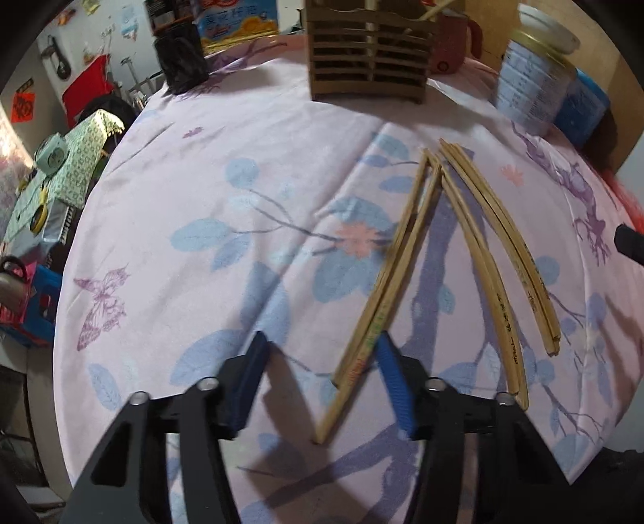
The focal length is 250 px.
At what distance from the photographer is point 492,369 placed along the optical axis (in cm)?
11.6

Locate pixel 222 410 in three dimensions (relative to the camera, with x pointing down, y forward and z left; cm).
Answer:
(4.3, 6.6, 3.2)

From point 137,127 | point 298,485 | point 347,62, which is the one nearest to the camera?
point 298,485

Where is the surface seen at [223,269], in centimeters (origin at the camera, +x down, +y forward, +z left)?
(-0.3, 14.3, 6.0)

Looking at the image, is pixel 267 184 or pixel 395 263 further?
pixel 267 184

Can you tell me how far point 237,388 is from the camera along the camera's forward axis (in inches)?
2.99

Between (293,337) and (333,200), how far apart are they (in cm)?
9.5

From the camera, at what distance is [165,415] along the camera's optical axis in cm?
6.1

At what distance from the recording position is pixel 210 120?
0.222 metres

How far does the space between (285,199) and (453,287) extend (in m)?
0.125

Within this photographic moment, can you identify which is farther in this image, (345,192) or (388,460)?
(345,192)

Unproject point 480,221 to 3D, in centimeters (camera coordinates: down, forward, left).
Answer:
(-4.1, 16.2, -12.2)

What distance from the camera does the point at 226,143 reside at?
7.80 inches

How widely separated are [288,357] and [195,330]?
0.057 m

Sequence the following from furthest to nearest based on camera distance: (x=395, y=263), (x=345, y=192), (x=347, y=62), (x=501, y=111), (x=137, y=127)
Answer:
(x=501, y=111) > (x=137, y=127) > (x=347, y=62) > (x=345, y=192) > (x=395, y=263)

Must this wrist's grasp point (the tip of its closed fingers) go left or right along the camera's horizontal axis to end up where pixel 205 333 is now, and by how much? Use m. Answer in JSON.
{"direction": "left", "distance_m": 0.067}

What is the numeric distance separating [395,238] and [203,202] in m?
0.140

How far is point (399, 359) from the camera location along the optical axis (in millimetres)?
94

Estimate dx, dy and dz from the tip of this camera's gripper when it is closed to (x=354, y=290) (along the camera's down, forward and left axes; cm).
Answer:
(-2.6, 0.7, -1.8)

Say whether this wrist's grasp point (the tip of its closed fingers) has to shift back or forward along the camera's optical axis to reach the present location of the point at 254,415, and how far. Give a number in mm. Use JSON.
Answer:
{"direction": "back", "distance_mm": 22}

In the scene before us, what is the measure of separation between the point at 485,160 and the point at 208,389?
288 mm

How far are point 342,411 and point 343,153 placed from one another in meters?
0.187

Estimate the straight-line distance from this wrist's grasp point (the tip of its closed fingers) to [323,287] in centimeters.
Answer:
2.9

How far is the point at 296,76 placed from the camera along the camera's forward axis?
0.272m

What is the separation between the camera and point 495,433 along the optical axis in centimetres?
5.1

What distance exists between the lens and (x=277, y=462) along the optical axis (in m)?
0.098

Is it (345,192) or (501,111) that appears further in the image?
(501,111)
